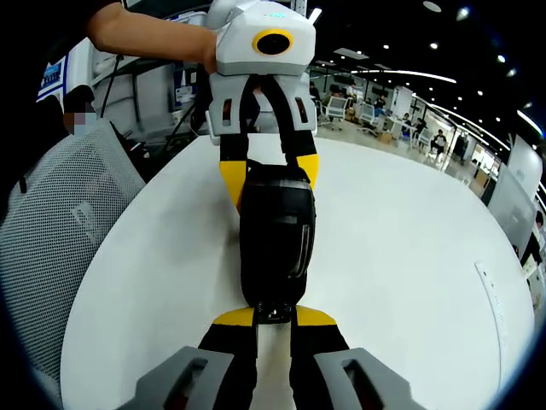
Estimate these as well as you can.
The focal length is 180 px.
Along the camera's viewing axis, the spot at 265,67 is 0.107 m out.
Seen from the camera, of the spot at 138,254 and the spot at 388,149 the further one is the spot at 388,149.
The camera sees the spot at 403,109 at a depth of 3.526 m.
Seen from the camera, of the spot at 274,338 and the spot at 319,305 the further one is the spot at 319,305.
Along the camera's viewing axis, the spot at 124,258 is 0.141 m out.
